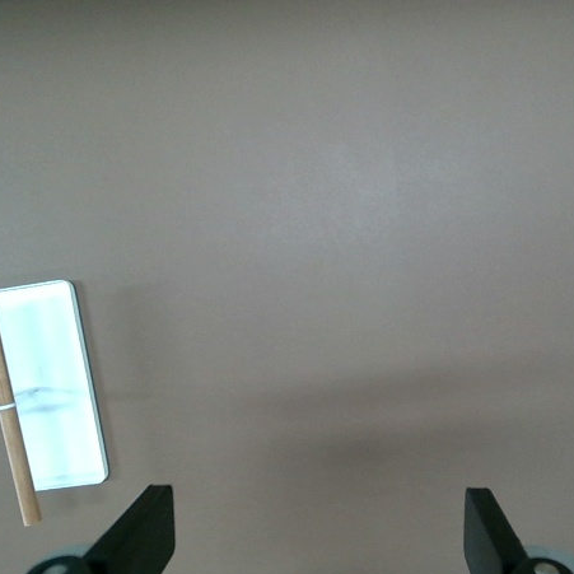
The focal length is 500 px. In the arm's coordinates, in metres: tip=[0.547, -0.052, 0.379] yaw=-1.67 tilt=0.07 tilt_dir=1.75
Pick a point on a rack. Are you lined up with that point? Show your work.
Rack: pixel (9, 407)
Spot straight below the gripper: (367, 329)
Error right in the image ≈ -0.338 m
Error up in the image ≈ -0.057 m
Image right, in the arm's axes = (cos(yaw), sin(yaw)) = (cos(-1.67), sin(-1.67)) = (-0.099, -0.995)
Image up, in the arm's axes = (-sin(yaw), cos(yaw)) = (0.995, -0.099)
Move = error right × image right + error up × image up = -0.338 × (-0.099, -0.995) + (-0.057) × (0.995, -0.099) = (-0.023, 0.342) m
New position = tip + move = (0.547, -0.052) + (-0.023, 0.342) = (0.524, 0.290) m
Length of the move = √((-0.023)² + 0.342²) = 0.343 m
Lined up (within 0.02 m)? 0.343 ≥ 0.02, so no
